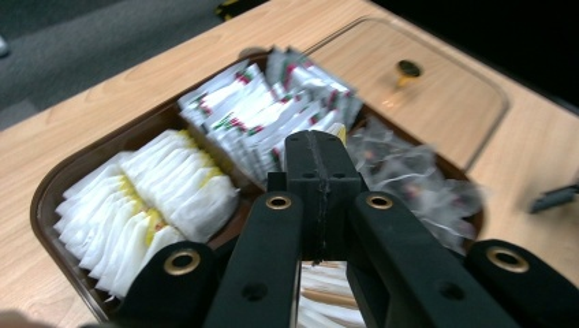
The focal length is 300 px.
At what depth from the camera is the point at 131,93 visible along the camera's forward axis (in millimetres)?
332

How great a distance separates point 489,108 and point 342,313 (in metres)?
0.350

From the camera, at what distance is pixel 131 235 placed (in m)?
0.212

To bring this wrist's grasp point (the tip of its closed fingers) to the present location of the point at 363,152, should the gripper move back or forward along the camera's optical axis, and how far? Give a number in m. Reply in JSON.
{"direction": "forward", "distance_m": 0.142}

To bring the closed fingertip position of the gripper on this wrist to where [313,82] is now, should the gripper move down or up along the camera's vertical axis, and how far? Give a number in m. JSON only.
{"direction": "up", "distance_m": 0.077}

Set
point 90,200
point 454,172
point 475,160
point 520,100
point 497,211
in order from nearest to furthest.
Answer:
point 90,200, point 454,172, point 497,211, point 475,160, point 520,100

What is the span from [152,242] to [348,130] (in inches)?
7.53

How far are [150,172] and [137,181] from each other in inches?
0.46

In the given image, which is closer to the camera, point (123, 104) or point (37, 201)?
point (37, 201)

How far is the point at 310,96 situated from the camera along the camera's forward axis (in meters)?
0.276

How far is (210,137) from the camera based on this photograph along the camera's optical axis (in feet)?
0.818

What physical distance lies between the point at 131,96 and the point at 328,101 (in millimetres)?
221

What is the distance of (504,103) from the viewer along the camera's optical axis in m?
0.401

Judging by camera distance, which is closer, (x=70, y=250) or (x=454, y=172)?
(x=70, y=250)

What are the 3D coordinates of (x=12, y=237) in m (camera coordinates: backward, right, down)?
(-0.237, -0.222, 0.059)

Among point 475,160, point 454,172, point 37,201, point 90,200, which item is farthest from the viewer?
point 475,160

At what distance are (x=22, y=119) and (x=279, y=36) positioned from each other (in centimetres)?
31.5

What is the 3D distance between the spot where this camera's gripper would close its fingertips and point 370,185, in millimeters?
138

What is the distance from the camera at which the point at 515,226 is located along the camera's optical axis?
0.299 m

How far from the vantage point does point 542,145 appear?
367mm

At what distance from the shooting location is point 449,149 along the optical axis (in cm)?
34.3

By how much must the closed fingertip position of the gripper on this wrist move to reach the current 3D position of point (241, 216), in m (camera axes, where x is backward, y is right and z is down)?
(-0.137, -0.051, 0.042)

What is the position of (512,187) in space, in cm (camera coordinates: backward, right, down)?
(-32.5, 24.7, 2.6)

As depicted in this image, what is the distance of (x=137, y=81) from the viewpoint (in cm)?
34.3

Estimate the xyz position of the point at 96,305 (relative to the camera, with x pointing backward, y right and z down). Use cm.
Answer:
(-17.3, -11.4, 8.3)

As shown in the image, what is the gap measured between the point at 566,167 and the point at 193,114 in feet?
1.399
